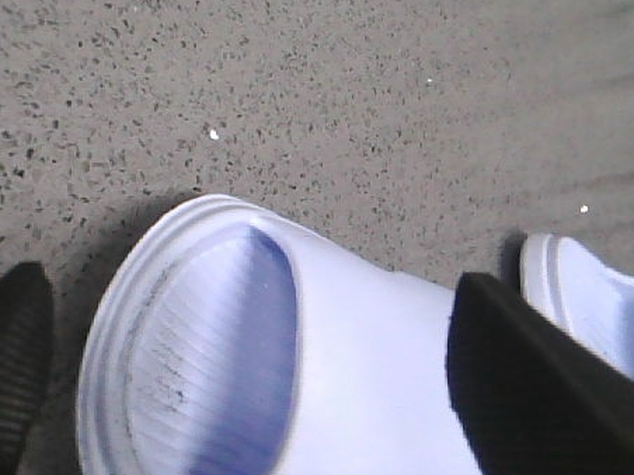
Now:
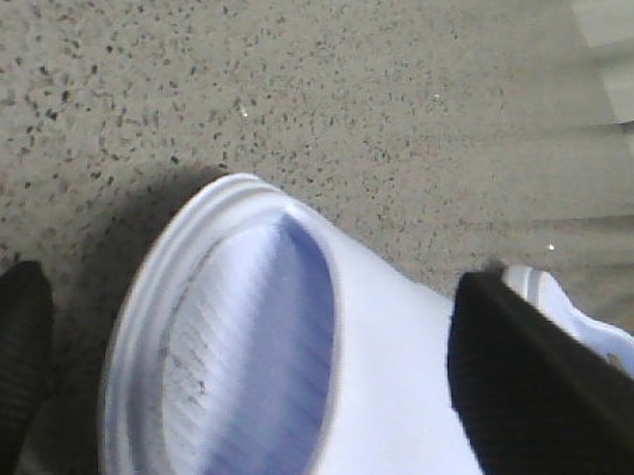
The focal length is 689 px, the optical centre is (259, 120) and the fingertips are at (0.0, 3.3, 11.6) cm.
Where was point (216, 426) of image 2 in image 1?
[201, 429]
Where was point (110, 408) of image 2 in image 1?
[81, 424]
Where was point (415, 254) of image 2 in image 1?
[420, 240]
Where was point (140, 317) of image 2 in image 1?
[101, 342]
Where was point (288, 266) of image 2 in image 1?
[267, 274]
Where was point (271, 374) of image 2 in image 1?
[259, 376]
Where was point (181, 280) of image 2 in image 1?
[135, 306]
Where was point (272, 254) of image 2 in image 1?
[247, 265]
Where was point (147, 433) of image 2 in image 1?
[115, 444]
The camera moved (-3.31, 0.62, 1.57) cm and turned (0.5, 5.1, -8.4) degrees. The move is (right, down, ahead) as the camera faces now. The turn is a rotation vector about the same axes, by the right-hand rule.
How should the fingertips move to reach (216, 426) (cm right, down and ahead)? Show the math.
Match in image 1: (201, 429)
Lens distortion: small
Without the rotation = (201, 429) rotated by (-0.5, -5.1, 8.4) degrees = (92, 424)
Disparity in x = 92 - 216 = -124 px
Pixels from centre = 92 - 259 = -167 px
Depth = (focal length × move right - pixels from centre × move ahead) / disparity = (689 × (-3.31) - (-167) × 1.57) / (-124) = (-2280.59 - (-262.19)) / (-124) = -2018.4 / (-124) = 16.3 cm
Right of the camera = (x - centre x) × depth / focal length = (216 - 259) × 16.3 / 689 = -1.0 cm
Down from the camera = (y - centre y) × depth / focal length = (426 - 120) × 16.3 / 689 = 7.2 cm
Offset = (right, down, depth) - fingertips = (-1.0, 7.2, 16.3) - (0.0, 3.3, 11.6) = (-1.0, 3.9, 4.7) cm
Between the fingers? no
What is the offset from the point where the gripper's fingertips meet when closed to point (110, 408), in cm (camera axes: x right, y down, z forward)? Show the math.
Match in image 1: (81, 424)
Lens distortion: small
Without the rotation = (81, 424) rotated by (-0.5, -5.1, 8.4) degrees = (-32, 406)
Disparity in x = -32 - 110 = -142 px
Pixels from centre = -32 - 259 = -291 px
Depth = (focal length × move right - pixels from centre × move ahead) / disparity = (689 × (-3.31) - (-291) × 1.57) / (-142) = (-2280.59 - (-456.87)) / (-142) = -1823.72 / (-142) = 12.8 cm
Right of the camera = (x - centre x) × depth / focal length = (110 - 259) × 12.8 / 689 = -2.8 cm
Down from the camera = (y - centre y) × depth / focal length = (408 - 120) × 12.8 / 689 = 5.4 cm
Offset = (right, down, depth) - fingertips = (-2.8, 5.4, 12.8) - (0.0, 3.3, 11.6) = (-2.8, 2.1, 1.2) cm
Between the fingers? no
